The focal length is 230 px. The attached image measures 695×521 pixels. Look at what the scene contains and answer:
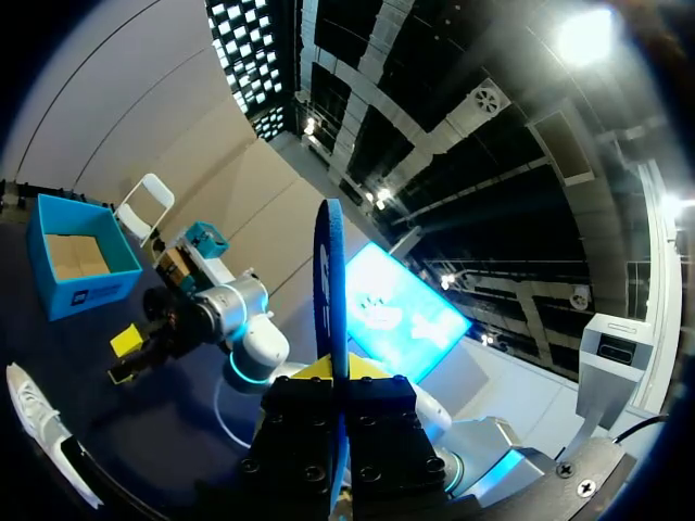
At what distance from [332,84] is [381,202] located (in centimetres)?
396.4

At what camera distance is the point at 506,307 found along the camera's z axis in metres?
5.579

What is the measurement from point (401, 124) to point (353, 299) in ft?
14.326

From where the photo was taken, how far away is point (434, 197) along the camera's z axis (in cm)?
529.6

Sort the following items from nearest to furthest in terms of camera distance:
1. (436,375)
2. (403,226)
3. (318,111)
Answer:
(436,375), (318,111), (403,226)

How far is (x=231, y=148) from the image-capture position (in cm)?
222.7

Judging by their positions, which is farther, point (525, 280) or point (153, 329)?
point (525, 280)

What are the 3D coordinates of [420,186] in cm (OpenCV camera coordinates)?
(194.9, -205.8, 545.3)

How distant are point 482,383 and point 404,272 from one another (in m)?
1.640

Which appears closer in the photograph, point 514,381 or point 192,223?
point 514,381

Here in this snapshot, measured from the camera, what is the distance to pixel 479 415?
164.8 cm

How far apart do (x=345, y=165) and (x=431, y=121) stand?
3767 mm

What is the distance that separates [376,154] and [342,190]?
2.407m

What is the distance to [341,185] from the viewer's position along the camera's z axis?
7.765 meters

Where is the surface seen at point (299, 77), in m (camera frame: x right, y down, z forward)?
(-1.374, -5.638, 5.059)

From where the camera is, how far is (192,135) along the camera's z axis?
5.622ft

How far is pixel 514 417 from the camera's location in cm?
132.6

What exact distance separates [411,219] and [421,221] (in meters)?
0.375

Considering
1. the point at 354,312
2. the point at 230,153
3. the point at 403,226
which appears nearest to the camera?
the point at 354,312

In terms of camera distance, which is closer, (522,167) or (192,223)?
(192,223)

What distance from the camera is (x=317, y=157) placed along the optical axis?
7.620 meters

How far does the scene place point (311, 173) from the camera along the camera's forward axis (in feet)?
24.972

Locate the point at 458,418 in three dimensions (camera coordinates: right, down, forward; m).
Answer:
(1.173, 1.574, 1.772)
